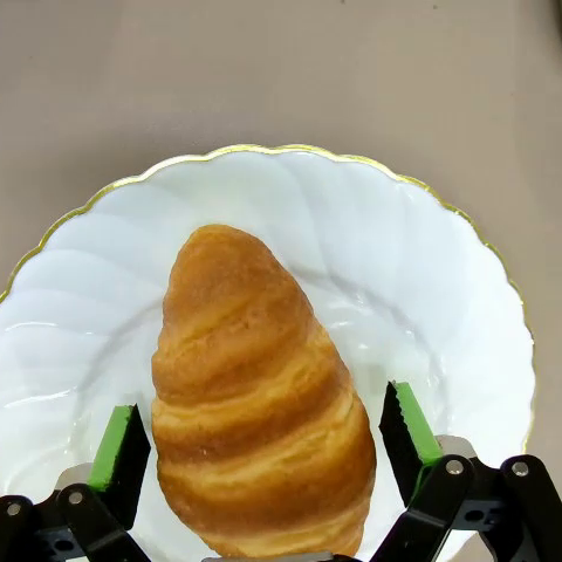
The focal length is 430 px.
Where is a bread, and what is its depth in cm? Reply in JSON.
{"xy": [265, 441], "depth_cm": 10.6}
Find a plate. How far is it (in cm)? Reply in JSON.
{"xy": [418, 305], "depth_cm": 13.4}
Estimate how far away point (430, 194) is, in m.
0.122
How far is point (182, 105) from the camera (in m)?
0.129
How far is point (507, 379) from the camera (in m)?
0.139
